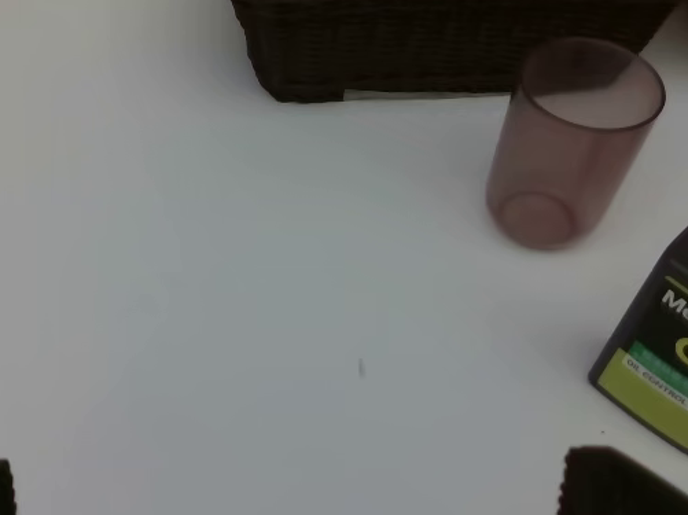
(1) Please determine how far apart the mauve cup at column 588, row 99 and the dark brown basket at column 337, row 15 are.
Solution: 15.1 cm
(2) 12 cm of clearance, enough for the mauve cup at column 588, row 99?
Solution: Yep
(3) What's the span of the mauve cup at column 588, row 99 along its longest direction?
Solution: 11.5 cm
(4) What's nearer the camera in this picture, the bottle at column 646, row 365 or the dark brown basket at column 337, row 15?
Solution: The bottle
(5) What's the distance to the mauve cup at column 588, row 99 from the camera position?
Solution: 43.9 cm
